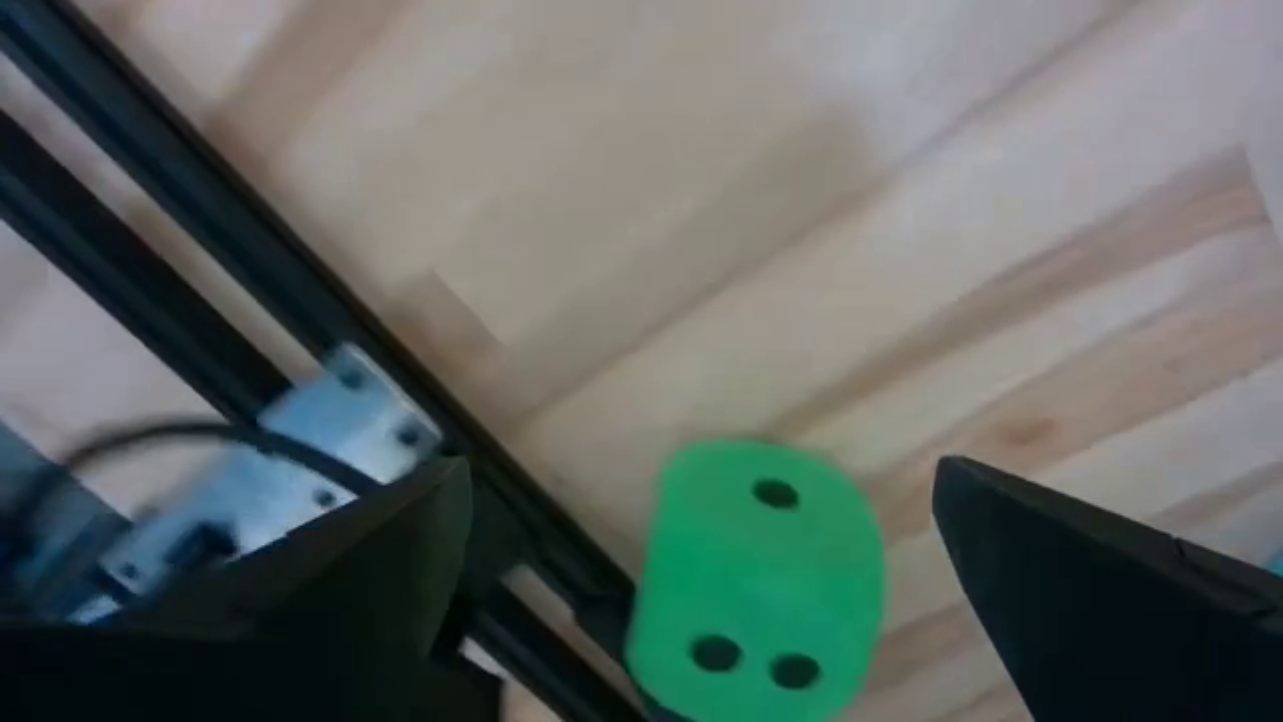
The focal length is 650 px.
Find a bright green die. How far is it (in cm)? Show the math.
Location: (764, 580)
Edge pixels: (645, 564), (881, 613)
Span in pixels = √((881 - 645)² + (613 - 564)²) = 241 px
Real span ≈ 7.9 cm
Distance from the camera = focal length · real span / span in pixels = 650 · 7.9 / 241 = 21.3 cm
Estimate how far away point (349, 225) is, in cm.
24.9
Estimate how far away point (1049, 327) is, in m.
0.240
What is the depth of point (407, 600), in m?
0.084
